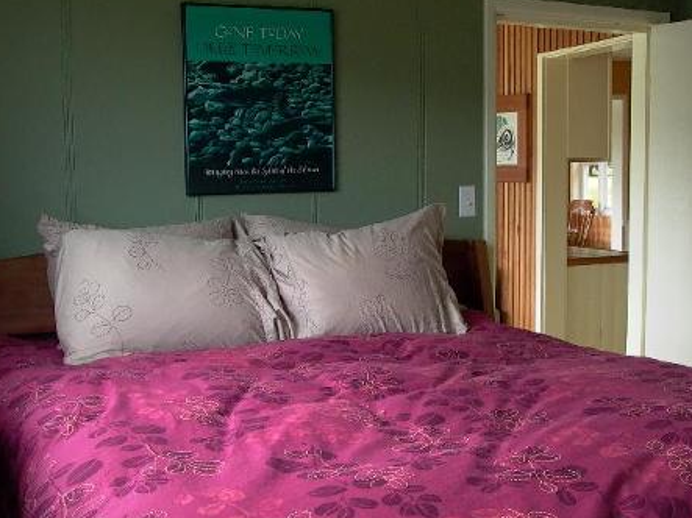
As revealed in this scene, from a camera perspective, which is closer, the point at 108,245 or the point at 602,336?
the point at 108,245

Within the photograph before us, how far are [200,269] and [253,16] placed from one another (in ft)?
3.22

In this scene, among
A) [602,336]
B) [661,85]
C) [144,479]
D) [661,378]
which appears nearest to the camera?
[144,479]

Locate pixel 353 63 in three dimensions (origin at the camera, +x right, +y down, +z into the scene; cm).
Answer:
(3, -70, 317)

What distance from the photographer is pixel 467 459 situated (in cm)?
136

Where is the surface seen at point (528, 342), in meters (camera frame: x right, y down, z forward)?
(0.51, 0.23, 2.46)

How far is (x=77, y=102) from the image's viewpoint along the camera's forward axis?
2.80 meters

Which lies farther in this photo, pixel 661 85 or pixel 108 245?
pixel 661 85

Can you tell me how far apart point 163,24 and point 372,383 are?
5.08 ft

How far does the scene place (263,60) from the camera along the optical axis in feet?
9.87

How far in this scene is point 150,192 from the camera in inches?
114

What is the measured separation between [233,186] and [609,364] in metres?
1.45

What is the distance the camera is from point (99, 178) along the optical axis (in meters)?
2.84

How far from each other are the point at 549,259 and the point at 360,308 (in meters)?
2.48

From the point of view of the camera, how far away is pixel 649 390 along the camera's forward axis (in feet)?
5.72

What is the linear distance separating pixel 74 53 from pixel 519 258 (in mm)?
3108

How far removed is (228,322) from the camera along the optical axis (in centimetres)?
246

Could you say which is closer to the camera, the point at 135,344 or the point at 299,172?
the point at 135,344

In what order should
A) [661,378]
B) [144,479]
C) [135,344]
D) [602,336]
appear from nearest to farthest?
[144,479], [661,378], [135,344], [602,336]

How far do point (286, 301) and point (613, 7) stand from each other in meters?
1.99

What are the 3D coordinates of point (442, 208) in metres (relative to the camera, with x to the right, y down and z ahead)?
(0.34, -0.18, 3.09)

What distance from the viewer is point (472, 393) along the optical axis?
72.2 inches

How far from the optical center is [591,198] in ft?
20.1
